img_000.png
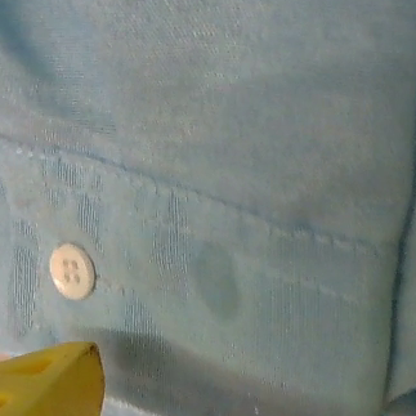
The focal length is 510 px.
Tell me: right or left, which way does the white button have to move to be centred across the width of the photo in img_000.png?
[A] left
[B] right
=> B
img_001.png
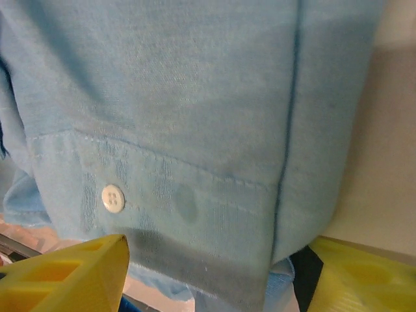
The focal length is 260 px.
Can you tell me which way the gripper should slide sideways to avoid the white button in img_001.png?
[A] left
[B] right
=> B
